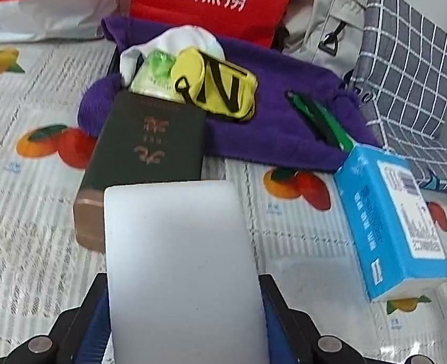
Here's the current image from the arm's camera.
Query: What depth would a depth sensor at the camera report for point x=156, y=34?
Result: 0.416 metres
Query: From the camera, how far is point x=282, y=15?
Result: 0.453 metres
Query: From the camera's viewpoint, is point x=274, y=221 closer in than point x=289, y=100? Yes or no?
Result: yes
Query: What depth does the camera see point x=218, y=245 at?
Result: 0.104 metres
